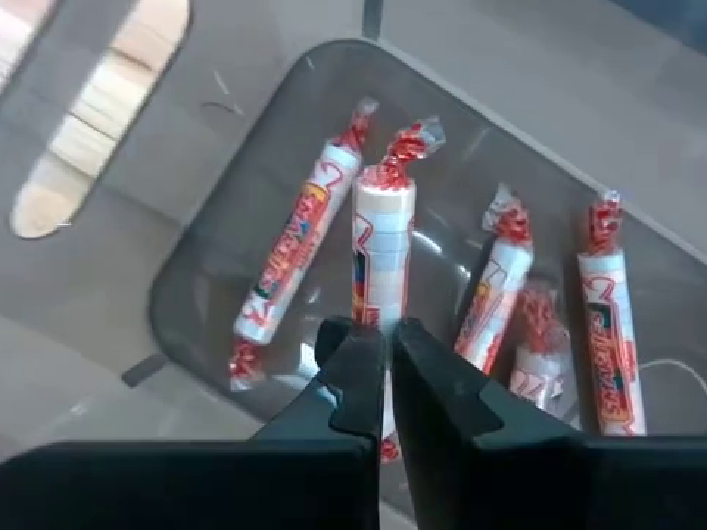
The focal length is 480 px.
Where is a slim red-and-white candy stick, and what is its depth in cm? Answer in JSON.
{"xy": [611, 340], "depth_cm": 13.7}
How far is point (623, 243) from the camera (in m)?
0.144
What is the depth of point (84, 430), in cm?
16.1
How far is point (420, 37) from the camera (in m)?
0.150
